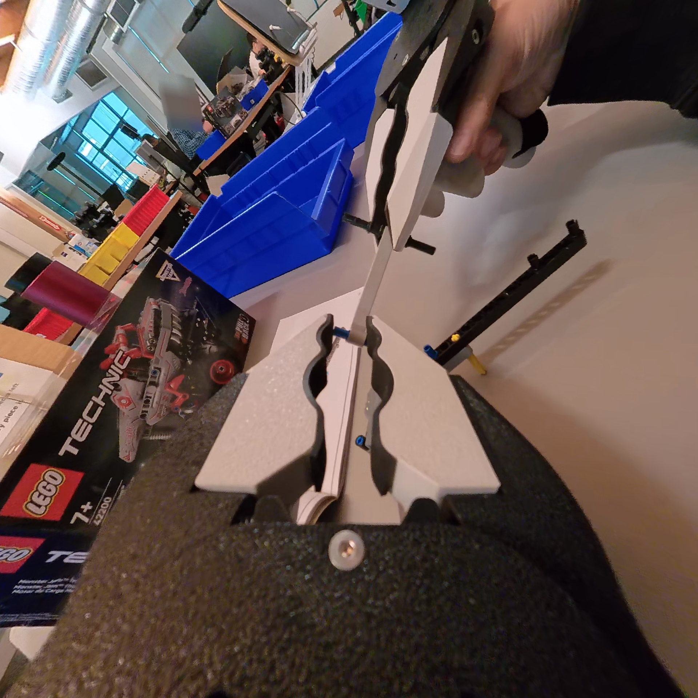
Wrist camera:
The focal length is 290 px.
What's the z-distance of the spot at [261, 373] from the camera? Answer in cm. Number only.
9.6

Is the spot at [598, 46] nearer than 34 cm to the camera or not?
Yep

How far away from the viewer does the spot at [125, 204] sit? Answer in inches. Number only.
146.9

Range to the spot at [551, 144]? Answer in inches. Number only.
10.3

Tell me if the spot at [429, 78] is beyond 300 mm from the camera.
Nope

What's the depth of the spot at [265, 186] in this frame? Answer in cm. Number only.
52.8

